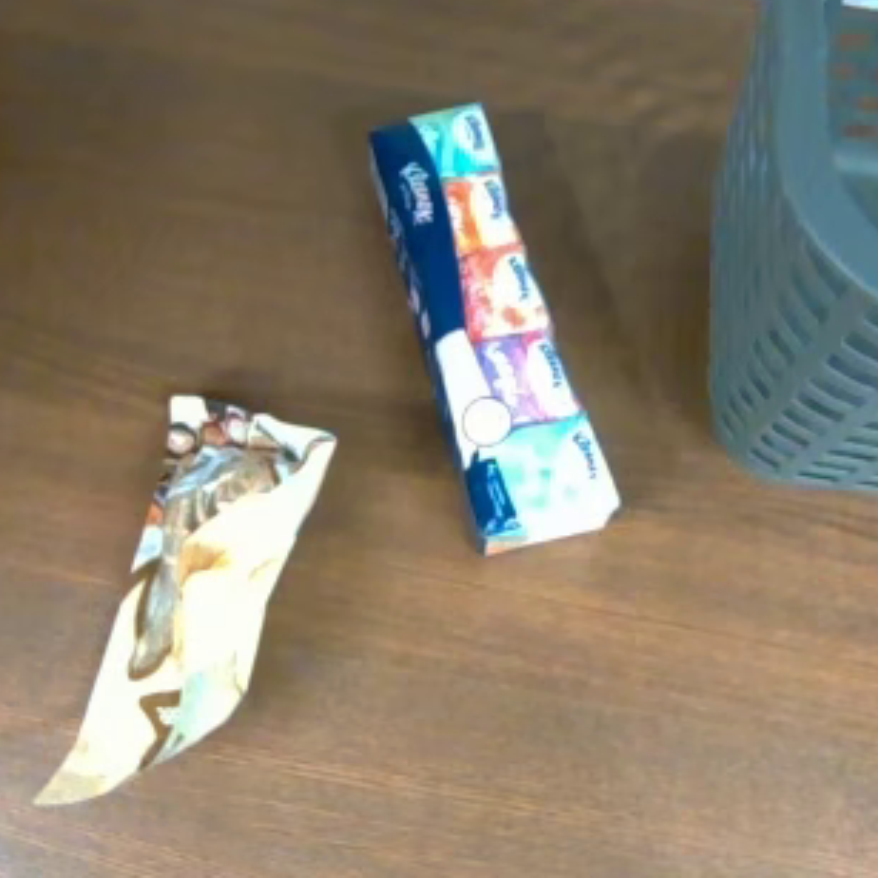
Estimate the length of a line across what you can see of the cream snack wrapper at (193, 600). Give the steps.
Real span ≈ 18.0 cm
Edge pixels: (136, 771), (256, 414)
Apparent span = √((256 - 136)² + (771 - 414)²) = 377 px
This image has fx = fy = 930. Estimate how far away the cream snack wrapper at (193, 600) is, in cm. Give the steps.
Distance = focal length · real span / apparent span = 930 · 18.0 / 377 = 44.4 cm
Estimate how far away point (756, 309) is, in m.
0.402
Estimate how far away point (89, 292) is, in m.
0.582
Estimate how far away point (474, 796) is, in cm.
46.6
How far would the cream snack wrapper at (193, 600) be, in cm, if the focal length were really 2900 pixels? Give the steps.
Distance = focal length · real span / apparent span = 2900 · 18.0 / 377 = 138.5 cm
